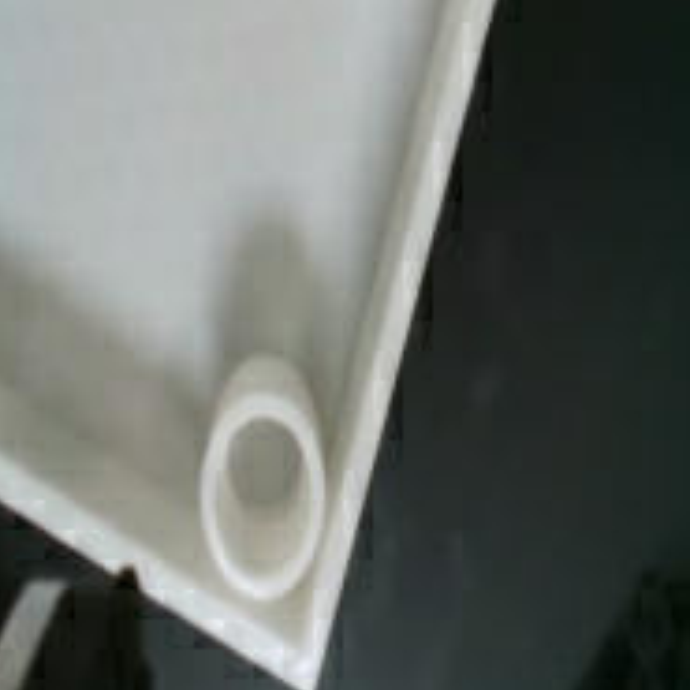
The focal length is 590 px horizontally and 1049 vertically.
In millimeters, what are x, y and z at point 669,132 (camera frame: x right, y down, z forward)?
(103, -38, 185)

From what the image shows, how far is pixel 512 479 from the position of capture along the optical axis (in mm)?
194

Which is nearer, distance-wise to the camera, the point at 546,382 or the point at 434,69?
the point at 434,69

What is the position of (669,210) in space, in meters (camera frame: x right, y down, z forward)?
(0.104, -0.024, 0.188)

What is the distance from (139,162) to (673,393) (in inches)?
6.87

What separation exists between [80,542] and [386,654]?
0.317ft

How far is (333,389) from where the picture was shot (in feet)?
0.60

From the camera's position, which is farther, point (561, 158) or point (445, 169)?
point (561, 158)

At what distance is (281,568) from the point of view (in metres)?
0.16

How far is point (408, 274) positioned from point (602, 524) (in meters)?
0.09

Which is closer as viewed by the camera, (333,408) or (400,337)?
(400,337)

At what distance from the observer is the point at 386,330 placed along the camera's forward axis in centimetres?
15.8

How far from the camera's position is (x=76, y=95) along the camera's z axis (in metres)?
0.17

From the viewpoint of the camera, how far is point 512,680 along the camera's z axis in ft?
0.67

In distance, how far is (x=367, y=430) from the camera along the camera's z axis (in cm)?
16.0

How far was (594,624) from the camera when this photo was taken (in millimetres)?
204

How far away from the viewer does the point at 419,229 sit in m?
0.15

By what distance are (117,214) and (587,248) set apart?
0.472ft

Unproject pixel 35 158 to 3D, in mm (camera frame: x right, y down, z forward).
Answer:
(-88, -30, 167)

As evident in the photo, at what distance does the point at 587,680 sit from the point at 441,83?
5.12 inches

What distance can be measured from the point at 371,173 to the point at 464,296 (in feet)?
0.12
